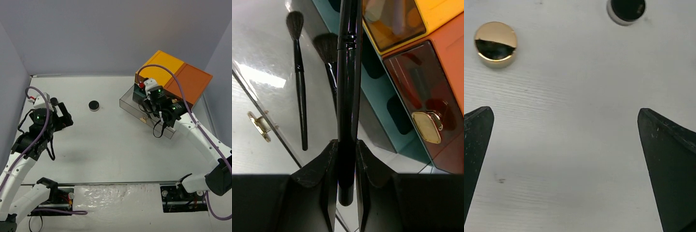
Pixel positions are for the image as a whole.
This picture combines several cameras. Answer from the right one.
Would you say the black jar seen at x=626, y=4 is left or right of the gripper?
right
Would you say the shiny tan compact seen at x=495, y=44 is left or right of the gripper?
left
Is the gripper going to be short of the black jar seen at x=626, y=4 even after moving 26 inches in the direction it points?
No.
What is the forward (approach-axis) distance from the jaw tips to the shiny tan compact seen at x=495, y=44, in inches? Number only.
6.4
